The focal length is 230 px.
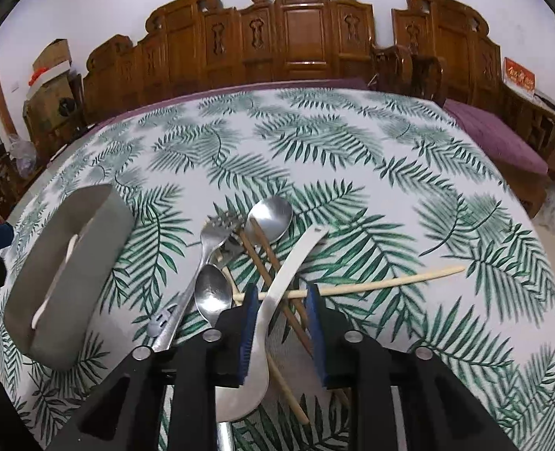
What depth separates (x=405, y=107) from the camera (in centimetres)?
42.0

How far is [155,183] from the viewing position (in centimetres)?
29.5

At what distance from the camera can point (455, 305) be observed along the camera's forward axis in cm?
13.7

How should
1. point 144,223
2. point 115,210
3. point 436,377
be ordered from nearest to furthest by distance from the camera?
point 436,377 → point 115,210 → point 144,223

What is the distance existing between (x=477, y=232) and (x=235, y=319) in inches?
9.69

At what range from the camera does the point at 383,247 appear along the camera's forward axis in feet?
0.605

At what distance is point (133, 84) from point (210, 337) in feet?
5.770

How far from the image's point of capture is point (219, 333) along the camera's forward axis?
0.258 feet

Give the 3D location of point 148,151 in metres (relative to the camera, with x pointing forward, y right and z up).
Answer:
(0.382, -0.247, 0.143)

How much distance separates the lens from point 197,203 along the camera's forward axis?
251 millimetres

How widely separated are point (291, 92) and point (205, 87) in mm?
885

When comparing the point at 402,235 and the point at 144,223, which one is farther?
the point at 144,223

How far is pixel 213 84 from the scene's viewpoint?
3.617ft

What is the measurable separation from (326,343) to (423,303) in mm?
117

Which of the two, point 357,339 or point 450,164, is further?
point 450,164

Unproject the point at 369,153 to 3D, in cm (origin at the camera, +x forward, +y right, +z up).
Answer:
(28.6, 12.2, 9.8)

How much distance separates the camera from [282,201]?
0.678 ft

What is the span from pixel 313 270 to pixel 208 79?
1319 millimetres

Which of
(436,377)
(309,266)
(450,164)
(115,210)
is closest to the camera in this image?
(436,377)

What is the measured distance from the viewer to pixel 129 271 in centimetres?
19.6

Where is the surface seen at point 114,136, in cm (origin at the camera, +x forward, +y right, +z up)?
(52.7, -47.9, 26.4)

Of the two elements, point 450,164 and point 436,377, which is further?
point 450,164
